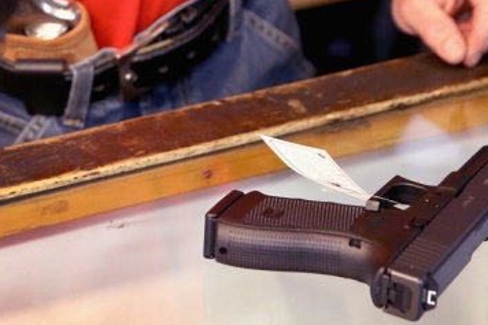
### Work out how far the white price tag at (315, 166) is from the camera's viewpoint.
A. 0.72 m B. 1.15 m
B. 1.15 m

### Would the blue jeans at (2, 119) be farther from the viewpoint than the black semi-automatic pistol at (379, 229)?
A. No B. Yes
B. Yes

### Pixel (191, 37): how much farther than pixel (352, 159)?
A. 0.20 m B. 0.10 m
A. 0.20 m

